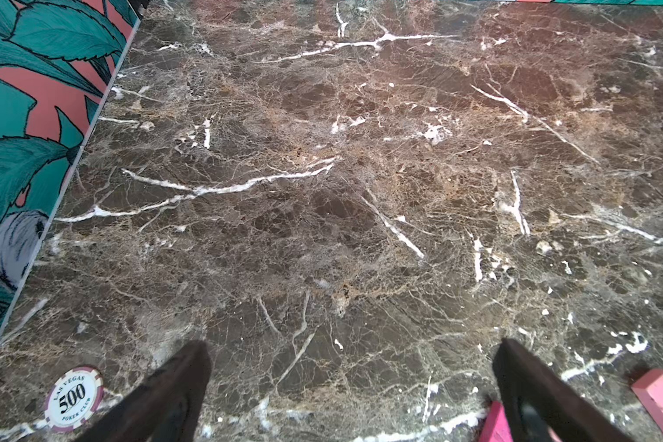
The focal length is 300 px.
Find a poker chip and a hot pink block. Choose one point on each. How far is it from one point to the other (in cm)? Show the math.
Poker chip: at (74, 399), depth ≈ 23.0 cm
Hot pink block: at (496, 430), depth ≈ 21.9 cm
Offset in the image plane ≈ 32.3 cm
Depth offset = 23.0 − 21.9 = 1.1 cm
Distance = √(offset in the image plane² + depth offset²) = √(32.3² + 1.1²) = 32.3 cm
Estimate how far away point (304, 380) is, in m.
0.241
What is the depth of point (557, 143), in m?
0.353
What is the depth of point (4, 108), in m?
0.297
